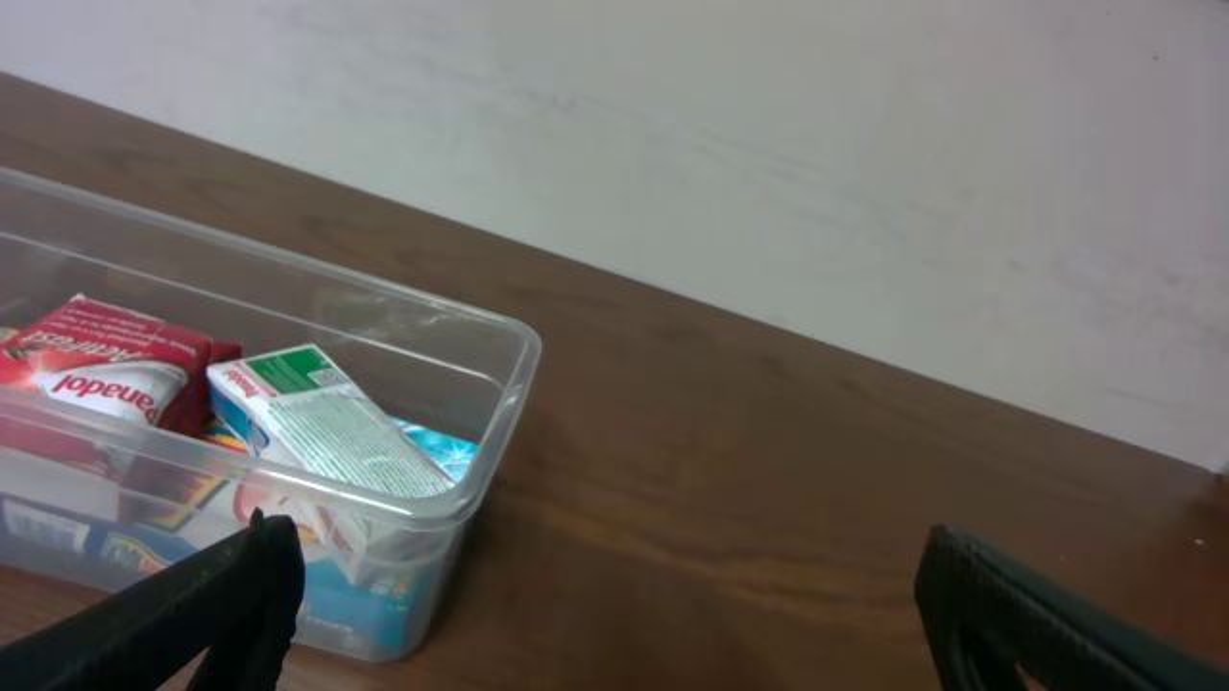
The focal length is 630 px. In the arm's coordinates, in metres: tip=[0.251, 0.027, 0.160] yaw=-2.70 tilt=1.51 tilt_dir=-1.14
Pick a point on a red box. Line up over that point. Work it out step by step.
Red box: pixel (106, 365)
Going straight down, the gripper lands: below the image
Gap right in the image ≈ -0.176 m
Gap up in the image ≈ 0.131 m
Image right, in the arm's axes = (cos(yaw), sin(yaw)) = (cos(-2.70), sin(-2.70)) = (-0.904, -0.427)
Image up, in the arm's axes = (-sin(yaw), cos(yaw)) = (0.427, -0.904)
Move = gap right × image right + gap up × image up = -0.176 × (-0.904, -0.427) + 0.131 × (0.427, -0.904) = (0.215, -0.043) m
Goal = tip + move = (0.251, 0.027) + (0.215, -0.043) = (0.466, -0.016) m
Distance to move = √(0.215² + (-0.043)²) = 0.219 m
Lined up to begin with (within 0.02 m)? 0.219 ≥ 0.02, so no
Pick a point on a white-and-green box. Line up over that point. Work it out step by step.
White-and-green box: pixel (329, 423)
Going straight down, the gripper lands: below the image
Gap right in the image ≈ -0.097 m
Gap up in the image ≈ 0.140 m
Image right, in the arm's axes = (cos(yaw), sin(yaw)) = (cos(-2.70), sin(-2.70)) = (-0.904, -0.427)
Image up, in the arm's axes = (-sin(yaw), cos(yaw)) = (0.427, -0.904)
Move = gap right × image right + gap up × image up = -0.097 × (-0.904, -0.427) + 0.140 × (0.427, -0.904) = (0.147, -0.085) m
Goal = tip + move = (0.251, 0.027) + (0.147, -0.085) = (0.398, -0.058) m
Distance to move = √(0.147² + (-0.085)²) = 0.170 m
Lined up to begin with (within 0.02 m)? 0.170 ≥ 0.02, so no
